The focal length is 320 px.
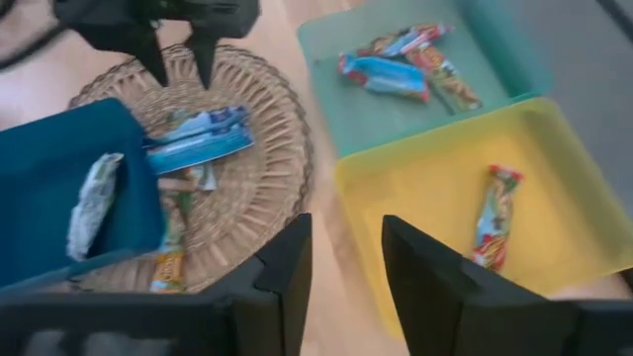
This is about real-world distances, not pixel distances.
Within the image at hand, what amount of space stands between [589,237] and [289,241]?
1.313 feet

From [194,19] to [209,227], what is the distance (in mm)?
231

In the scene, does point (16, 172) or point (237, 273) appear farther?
point (16, 172)

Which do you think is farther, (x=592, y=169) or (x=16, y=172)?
(x=16, y=172)

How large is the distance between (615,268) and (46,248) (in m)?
0.634

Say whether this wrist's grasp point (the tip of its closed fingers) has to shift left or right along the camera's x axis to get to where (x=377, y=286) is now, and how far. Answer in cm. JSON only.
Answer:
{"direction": "right", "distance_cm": 5.7}

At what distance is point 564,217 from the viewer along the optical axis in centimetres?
35.6

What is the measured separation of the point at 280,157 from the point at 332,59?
16.7 centimetres

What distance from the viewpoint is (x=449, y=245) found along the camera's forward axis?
1.195 ft

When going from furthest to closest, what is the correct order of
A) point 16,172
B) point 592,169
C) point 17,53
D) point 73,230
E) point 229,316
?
point 17,53 → point 16,172 → point 73,230 → point 592,169 → point 229,316

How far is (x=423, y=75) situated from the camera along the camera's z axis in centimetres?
41.7

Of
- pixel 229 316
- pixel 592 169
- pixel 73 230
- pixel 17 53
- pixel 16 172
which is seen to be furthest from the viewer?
pixel 17 53

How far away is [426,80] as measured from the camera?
420 millimetres

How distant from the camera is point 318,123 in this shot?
0.432 m

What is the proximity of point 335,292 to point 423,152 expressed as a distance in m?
0.192

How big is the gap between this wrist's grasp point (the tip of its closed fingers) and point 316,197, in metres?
0.290

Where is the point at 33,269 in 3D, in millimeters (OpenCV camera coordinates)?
(-346, 114, 388)

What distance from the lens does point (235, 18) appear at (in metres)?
0.276

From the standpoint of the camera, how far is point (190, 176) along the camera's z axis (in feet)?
1.326

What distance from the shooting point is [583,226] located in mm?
344

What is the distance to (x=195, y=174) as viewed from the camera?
40.4 cm

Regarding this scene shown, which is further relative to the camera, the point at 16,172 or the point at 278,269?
the point at 16,172

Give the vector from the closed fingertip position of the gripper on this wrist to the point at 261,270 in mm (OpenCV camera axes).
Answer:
(-22, 1, -44)

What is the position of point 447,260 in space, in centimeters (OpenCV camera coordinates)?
(3.0, 1.9, 7.1)

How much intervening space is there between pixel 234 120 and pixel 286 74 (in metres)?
0.109

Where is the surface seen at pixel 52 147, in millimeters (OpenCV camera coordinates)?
(-338, -37, 408)

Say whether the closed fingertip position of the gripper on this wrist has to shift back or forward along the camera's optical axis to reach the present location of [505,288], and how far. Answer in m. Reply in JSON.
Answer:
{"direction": "back", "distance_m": 0.049}
